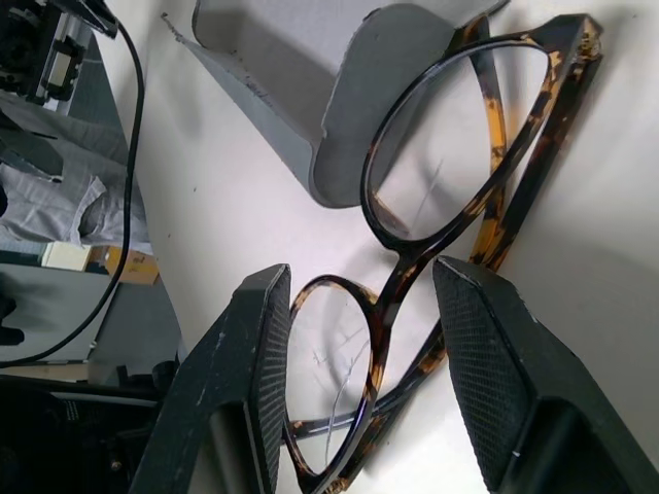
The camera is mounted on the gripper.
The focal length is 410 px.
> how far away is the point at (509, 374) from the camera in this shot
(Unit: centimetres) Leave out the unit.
6.5
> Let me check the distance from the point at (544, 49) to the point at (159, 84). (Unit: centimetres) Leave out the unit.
30.4
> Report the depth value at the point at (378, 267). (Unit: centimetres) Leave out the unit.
13.2
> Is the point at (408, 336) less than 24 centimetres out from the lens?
yes
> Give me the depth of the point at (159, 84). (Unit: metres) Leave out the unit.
0.321
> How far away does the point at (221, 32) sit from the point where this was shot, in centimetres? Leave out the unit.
22.0
